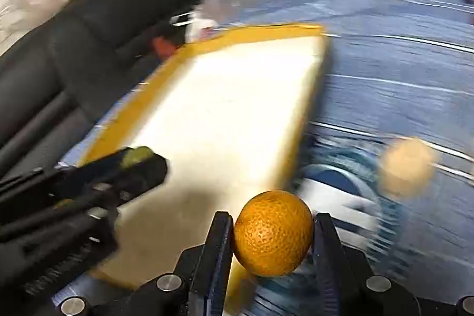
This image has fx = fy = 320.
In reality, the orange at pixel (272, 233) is 3 centimetres wide.
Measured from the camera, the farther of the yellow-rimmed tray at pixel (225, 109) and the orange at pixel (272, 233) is the yellow-rimmed tray.
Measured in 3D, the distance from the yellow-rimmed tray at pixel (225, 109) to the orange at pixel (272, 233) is 24 centimetres.
